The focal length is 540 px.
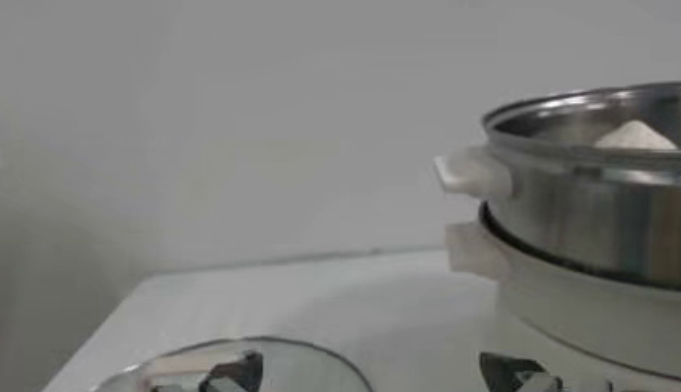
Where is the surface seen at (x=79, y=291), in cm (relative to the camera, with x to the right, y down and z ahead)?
(-38.3, 14.0, 78.2)

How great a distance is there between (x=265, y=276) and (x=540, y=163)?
1.587 feet

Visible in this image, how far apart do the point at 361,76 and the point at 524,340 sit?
426 millimetres

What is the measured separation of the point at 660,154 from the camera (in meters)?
0.26

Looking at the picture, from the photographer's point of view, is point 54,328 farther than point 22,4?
Yes

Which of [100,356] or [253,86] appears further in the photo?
[253,86]

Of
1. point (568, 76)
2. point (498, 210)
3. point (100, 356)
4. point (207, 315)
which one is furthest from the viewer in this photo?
point (568, 76)

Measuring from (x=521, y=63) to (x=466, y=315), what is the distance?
326 mm

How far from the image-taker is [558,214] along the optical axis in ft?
1.00

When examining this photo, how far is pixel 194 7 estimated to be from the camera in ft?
2.21

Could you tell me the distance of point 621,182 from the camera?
0.886 feet

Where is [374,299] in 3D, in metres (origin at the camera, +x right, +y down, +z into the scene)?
(0.040, 0.121, 0.625)

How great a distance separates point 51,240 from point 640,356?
745 millimetres

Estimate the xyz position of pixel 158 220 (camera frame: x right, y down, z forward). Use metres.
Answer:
(-0.253, 0.035, 0.749)

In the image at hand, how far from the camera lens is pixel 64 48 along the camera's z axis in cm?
68.9

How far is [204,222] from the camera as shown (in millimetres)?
748

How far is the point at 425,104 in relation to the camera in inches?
27.47

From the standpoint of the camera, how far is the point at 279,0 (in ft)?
2.20

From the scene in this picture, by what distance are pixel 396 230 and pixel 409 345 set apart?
0.24 meters

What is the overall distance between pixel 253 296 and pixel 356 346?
18.5 cm

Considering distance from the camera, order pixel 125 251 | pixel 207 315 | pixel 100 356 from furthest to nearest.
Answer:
pixel 125 251 → pixel 207 315 → pixel 100 356

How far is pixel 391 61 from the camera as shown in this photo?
0.69m
